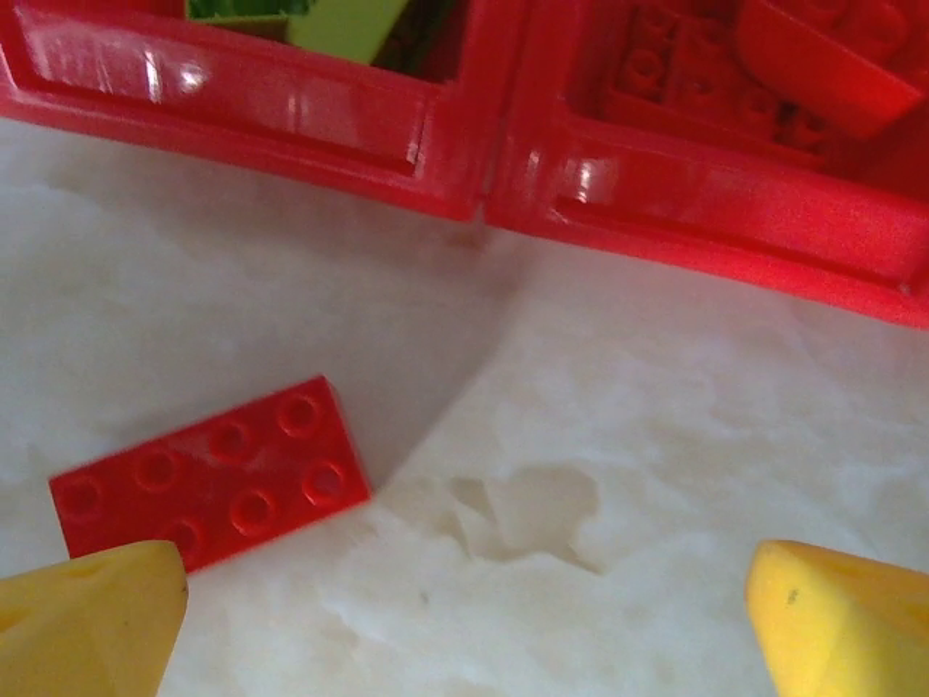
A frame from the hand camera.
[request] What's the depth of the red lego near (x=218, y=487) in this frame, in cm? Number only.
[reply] 12.5
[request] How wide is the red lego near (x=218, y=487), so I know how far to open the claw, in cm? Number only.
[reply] 3.0
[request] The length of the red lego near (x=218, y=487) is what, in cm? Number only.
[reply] 6.4
